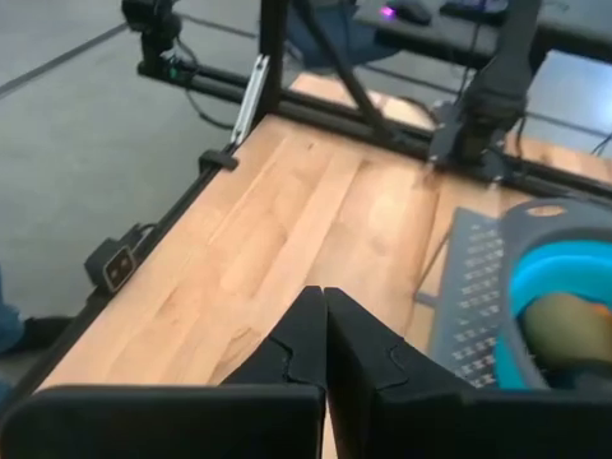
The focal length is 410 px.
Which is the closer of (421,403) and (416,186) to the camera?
(421,403)

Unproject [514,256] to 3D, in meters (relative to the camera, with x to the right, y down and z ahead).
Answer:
(0.134, 0.018, 0.271)

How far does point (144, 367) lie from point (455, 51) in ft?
2.881

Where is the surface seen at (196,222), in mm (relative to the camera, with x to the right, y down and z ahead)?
(-150, -9, 559)

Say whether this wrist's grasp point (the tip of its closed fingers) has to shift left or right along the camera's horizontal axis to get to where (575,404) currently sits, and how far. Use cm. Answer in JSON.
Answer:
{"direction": "right", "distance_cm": 1.7}

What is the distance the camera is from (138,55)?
8.025 ft

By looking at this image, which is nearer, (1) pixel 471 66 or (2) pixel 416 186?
(2) pixel 416 186

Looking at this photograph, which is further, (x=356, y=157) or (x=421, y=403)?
(x=356, y=157)

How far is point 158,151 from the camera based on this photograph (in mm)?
1870

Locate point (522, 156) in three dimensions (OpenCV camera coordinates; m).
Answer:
(0.377, -0.128, 0.737)

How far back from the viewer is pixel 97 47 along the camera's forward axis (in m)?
2.445

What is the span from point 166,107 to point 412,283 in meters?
1.926

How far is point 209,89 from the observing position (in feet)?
2.532

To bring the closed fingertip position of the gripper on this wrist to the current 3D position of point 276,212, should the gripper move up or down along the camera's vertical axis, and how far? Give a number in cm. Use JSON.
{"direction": "up", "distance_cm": 4.4}

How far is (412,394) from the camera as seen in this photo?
5.7 centimetres

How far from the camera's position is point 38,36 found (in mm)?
2458

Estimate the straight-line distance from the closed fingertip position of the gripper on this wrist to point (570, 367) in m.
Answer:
0.225

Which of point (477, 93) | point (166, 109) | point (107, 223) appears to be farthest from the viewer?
point (166, 109)

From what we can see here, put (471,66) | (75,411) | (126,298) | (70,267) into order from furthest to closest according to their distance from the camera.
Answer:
(70,267) > (471,66) > (126,298) > (75,411)

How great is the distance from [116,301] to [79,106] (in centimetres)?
195.5

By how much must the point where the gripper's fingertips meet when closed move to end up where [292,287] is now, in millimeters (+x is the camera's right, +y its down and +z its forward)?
(-23, 52, 399)

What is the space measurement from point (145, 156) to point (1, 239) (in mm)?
662

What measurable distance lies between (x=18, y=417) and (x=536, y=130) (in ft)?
9.438

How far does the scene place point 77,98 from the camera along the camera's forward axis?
81.59 inches

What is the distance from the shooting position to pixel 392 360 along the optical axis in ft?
0.219

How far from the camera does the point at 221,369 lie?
1.407 ft

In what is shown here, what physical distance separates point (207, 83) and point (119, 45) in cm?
215.4
